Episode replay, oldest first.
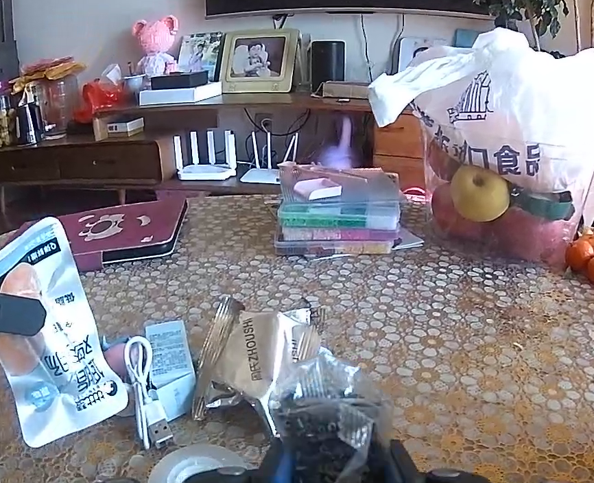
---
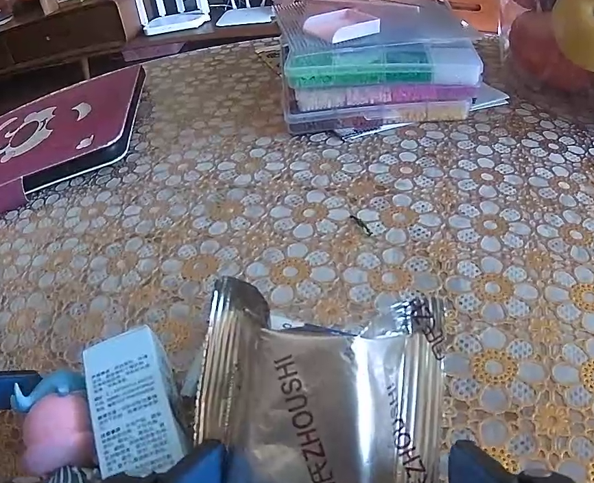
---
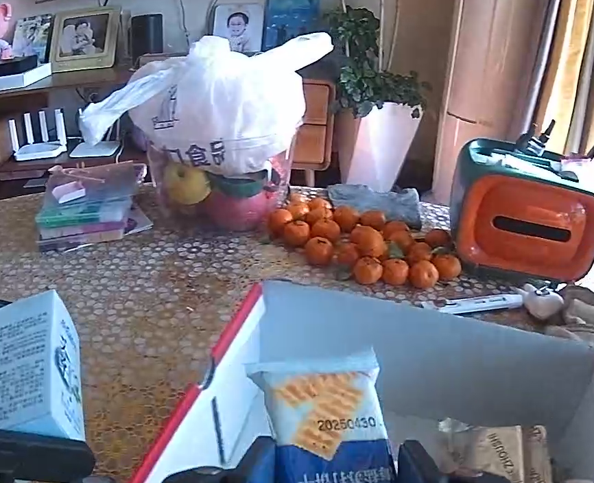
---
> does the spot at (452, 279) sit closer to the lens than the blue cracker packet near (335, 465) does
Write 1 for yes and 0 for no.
0
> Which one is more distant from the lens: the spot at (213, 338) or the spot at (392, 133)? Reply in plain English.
That's the spot at (392, 133).
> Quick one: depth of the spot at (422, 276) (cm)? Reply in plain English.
Somewhere near 58.3 cm.
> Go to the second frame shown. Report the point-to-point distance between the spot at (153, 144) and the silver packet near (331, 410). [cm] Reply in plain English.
approx 29.1 cm
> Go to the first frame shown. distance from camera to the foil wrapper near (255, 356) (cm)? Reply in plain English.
Roughly 31.9 cm from the viewpoint.
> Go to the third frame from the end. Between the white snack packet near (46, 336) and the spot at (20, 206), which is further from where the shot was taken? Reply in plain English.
That's the spot at (20, 206).
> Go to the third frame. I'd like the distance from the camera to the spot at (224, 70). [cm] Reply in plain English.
I'd estimate 59.9 cm.
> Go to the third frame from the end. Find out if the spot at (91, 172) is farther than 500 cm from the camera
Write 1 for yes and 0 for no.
0
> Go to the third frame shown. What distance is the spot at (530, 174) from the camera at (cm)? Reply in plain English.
Roughly 54.7 cm.
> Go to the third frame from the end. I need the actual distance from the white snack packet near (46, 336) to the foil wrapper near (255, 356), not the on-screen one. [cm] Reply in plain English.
Roughly 13.3 cm in a straight line.
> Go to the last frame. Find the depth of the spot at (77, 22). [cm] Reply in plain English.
Maybe 193.9 cm.
